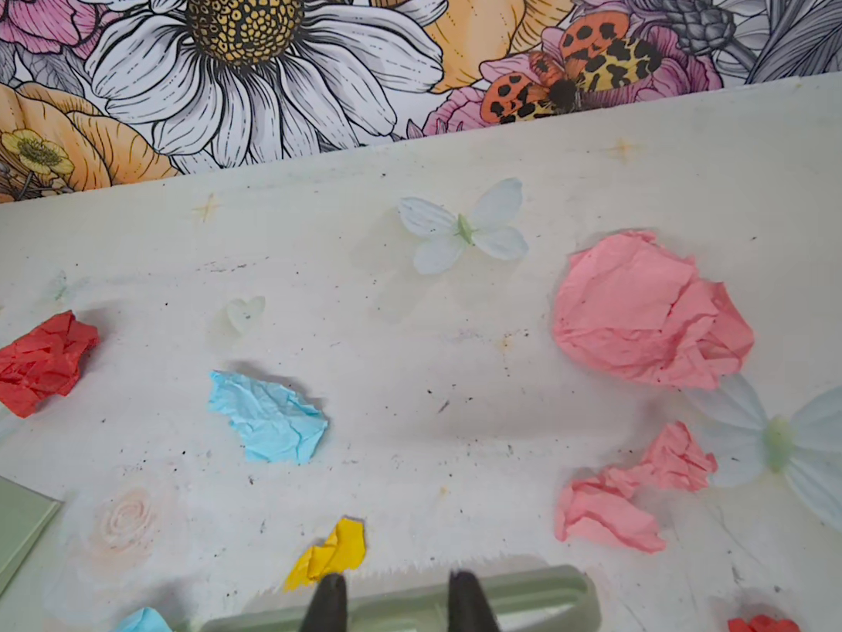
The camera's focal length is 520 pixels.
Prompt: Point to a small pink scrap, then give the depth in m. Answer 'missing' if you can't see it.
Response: (x=626, y=490), 0.275 m

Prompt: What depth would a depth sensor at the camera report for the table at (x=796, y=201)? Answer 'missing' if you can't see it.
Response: approx. 0.367 m

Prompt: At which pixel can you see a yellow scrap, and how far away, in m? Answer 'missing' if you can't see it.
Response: (x=329, y=551), 0.303 m

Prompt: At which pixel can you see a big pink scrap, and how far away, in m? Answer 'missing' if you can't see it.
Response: (x=647, y=313), 0.308 m

